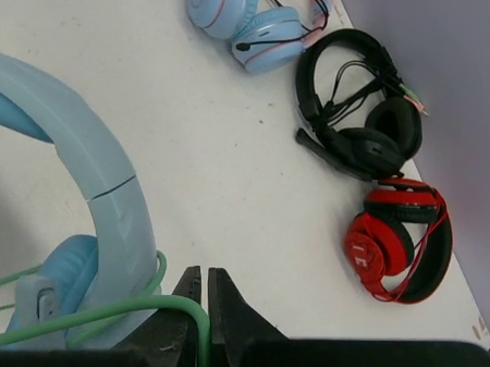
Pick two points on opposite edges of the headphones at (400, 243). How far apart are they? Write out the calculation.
Physical size: about 15.6 cm
Edge pixels: (372, 293), (432, 188)
Size in the image = sqrt((432 - 372)^2 + (293 - 188)^2) = 121 px
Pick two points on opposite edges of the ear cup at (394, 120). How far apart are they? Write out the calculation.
Physical size: about 7.3 cm
Edge pixels: (377, 107), (421, 140)
Size in the image = sqrt((421 - 377)^2 + (140 - 107)^2) = 55 px
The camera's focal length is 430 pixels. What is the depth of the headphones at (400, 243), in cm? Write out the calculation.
Depth = focal length * physical size / size in the image = 430 * 15.6 / 121 = 55.4 cm
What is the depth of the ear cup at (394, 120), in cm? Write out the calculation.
Depth = focal length * physical size / size in the image = 430 * 7.3 / 55 = 57.1 cm
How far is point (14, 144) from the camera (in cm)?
41.2
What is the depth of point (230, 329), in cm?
8.7
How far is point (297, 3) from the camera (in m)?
0.536
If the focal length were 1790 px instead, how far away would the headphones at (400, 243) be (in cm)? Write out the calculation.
Depth = focal length * physical size / size in the image = 1790 * 15.6 / 121 = 230.8 cm
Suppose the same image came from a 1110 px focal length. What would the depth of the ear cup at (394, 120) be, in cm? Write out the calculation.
Depth = focal length * physical size / size in the image = 1110 * 7.3 / 55 = 147.3 cm
